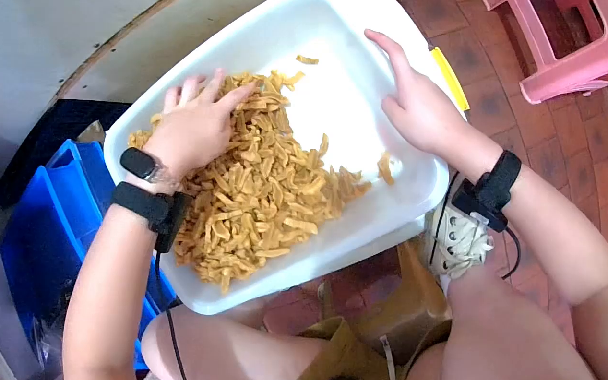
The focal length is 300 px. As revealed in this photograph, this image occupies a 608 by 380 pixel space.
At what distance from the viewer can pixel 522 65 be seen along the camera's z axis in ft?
2.106

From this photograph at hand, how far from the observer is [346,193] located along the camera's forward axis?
43.8cm

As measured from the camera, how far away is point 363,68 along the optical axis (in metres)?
0.415

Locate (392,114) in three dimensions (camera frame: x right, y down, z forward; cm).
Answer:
(9.3, -8.0, 29.4)

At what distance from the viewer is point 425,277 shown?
51.8 centimetres

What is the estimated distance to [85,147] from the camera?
0.451 metres

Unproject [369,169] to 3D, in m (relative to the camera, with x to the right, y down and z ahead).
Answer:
(0.100, -0.032, 0.440)

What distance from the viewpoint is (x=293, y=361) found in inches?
15.51

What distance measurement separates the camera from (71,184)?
421 mm

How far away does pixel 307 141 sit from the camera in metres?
0.450

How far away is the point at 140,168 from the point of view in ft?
0.752

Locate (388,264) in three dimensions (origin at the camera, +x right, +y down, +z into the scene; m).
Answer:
(0.226, 0.191, 0.738)
